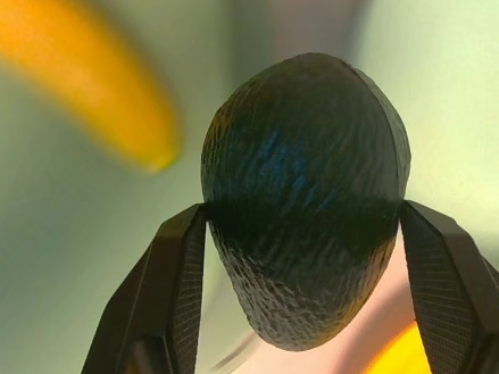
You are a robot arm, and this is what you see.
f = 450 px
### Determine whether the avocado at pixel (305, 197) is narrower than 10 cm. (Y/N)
Y

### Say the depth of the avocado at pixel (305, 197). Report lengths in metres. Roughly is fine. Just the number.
0.11

